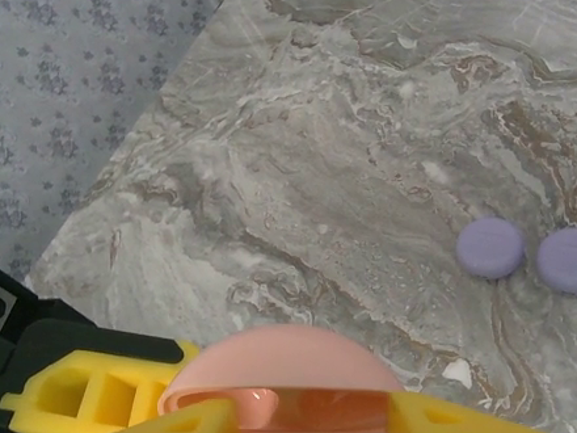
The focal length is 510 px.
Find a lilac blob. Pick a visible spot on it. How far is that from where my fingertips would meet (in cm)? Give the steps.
Where the fingertips would meet: at (311, 418), depth ≈ 9.3 cm
Lilac blob: at (573, 257), depth ≈ 35.5 cm
Forward = object depth - fingertip depth = 35.5 - 9.3 = 26.2 cm
Right of the fingertips ≈ 18.5 cm
Down from the fingertips ≈ -1.2 cm
Total distance = √(forward² + right² + down²) = √(26.2² + 18.5² + (-1.2)²) = 32.1 cm
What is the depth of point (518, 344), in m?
0.360
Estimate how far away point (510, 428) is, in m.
0.075
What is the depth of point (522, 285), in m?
0.379
